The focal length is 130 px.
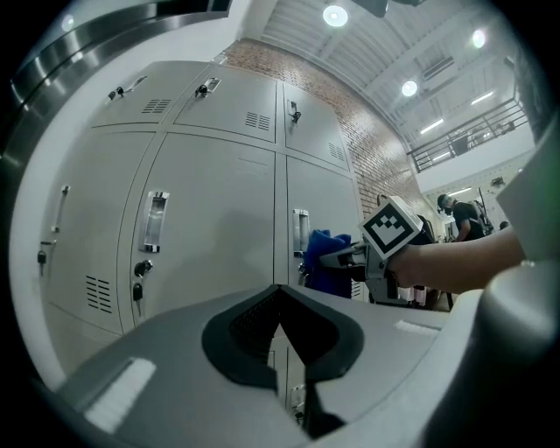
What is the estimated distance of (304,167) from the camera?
33.9cm

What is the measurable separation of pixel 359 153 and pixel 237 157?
2216mm

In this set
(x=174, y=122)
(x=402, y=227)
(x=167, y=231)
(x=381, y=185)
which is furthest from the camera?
(x=381, y=185)

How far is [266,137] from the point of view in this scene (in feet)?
1.021

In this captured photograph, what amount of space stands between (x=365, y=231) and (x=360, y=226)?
0.011m

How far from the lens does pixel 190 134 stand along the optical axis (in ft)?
0.752

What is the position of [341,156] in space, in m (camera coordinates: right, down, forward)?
(0.229, -0.250, 0.441)

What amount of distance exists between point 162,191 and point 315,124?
52.1 cm

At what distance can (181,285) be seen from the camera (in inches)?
6.93

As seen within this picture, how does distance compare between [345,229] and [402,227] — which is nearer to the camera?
[402,227]

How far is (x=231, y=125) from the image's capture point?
277mm

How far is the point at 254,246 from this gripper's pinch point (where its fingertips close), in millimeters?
144

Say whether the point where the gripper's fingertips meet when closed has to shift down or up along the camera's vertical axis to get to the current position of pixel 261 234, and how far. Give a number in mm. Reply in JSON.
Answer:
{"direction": "up", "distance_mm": 31}

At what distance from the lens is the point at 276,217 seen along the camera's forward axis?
27.3 centimetres

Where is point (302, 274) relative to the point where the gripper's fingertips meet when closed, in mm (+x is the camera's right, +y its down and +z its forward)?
(38, 58, 160)

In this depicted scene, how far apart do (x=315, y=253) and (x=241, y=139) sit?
312 millimetres

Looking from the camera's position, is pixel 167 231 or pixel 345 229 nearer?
pixel 167 231

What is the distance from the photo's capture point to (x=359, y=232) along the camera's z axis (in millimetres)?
379

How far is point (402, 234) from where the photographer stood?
137mm

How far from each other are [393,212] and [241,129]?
14.29 inches

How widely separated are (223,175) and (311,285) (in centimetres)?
29.2

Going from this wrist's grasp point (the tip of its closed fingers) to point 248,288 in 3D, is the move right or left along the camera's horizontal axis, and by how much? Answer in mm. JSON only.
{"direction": "left", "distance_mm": 65}

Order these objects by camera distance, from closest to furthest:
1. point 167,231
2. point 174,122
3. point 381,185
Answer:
point 167,231 < point 174,122 < point 381,185

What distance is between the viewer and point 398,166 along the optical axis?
2656 millimetres

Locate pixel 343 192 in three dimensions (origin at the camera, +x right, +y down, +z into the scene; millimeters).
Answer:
(198, -96, 388)

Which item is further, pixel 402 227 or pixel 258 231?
pixel 258 231

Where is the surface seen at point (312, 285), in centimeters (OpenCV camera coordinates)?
(6.8, 13.3, 25.9)
